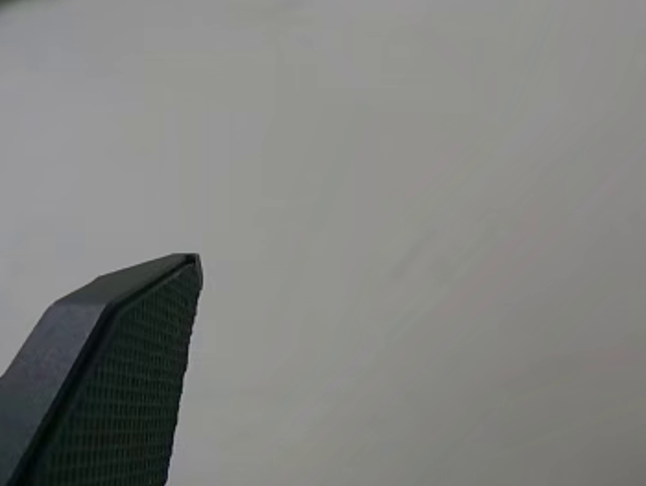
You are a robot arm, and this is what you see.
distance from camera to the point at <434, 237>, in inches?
7.5 inches

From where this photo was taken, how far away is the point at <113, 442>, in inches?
2.9 inches

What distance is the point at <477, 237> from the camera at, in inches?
7.3 inches

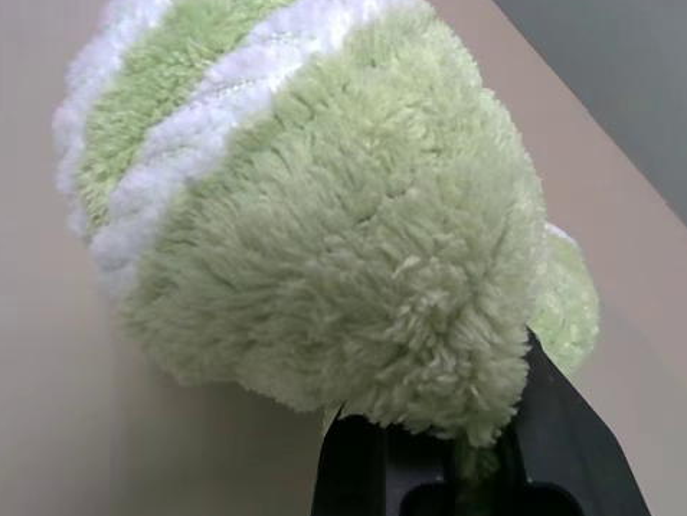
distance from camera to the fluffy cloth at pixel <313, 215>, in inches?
2.4 inches

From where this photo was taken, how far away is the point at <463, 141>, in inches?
2.5 inches

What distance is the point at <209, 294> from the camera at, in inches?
2.5 inches

